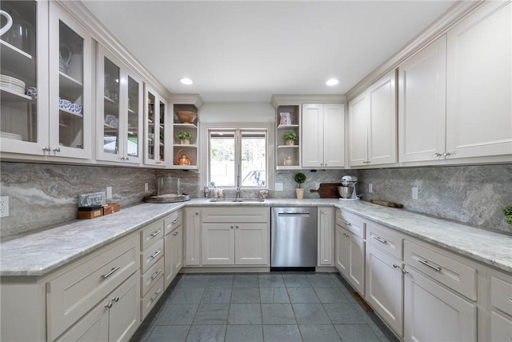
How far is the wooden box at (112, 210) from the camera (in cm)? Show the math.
Edge pixels: (102, 210), (120, 206)
Real size ≈ 17.1 cm
Size in pixels = √((120 − 102)² + (210 − 206)²) = 18 px
Focal length ≈ 210 px
Depth = focal length × real size ÷ size in pixels = 210 × 17.1 ÷ 18 = 199.5 cm
